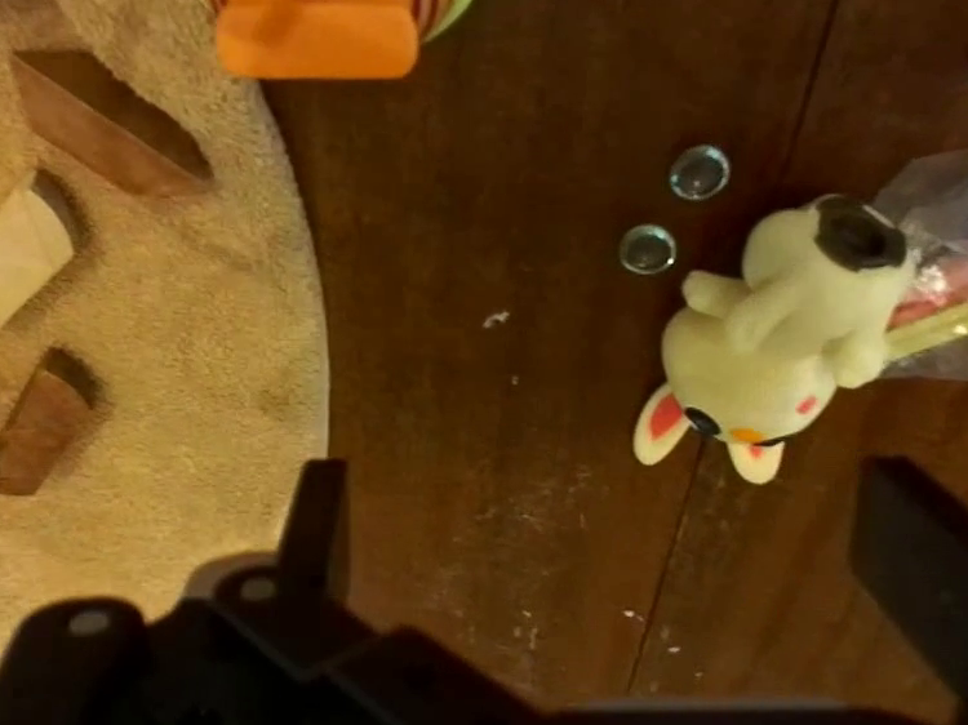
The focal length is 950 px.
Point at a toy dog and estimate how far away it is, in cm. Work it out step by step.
Position in the image: (776, 341)
Edge pixels: (684, 309), (878, 374)
Size in the image = sqrt((878 - 684)^2 + (374 - 309)^2) = 205 px
Physical size ≈ 6.4 cm
Depth = focal length * physical size / size in the image = 950 * 6.4 / 205 = 29.7 cm
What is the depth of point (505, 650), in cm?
48.8
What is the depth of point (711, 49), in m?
0.28
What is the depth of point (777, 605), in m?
0.45
